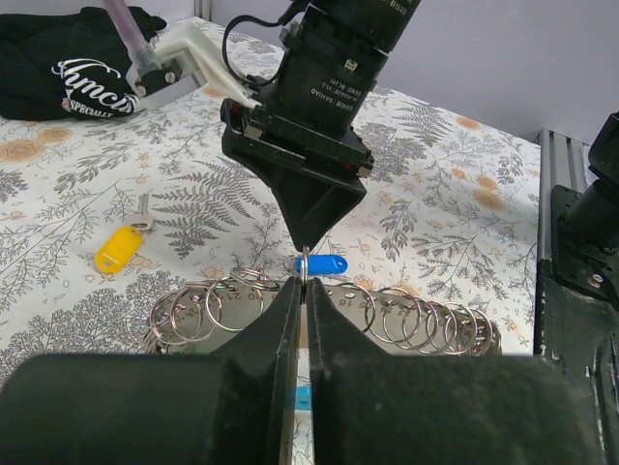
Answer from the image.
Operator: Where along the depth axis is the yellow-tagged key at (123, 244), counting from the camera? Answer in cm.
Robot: 30.5
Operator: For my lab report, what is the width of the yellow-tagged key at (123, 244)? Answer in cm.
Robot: 2.3
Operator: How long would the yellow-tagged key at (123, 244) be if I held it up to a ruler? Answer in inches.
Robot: 1.8
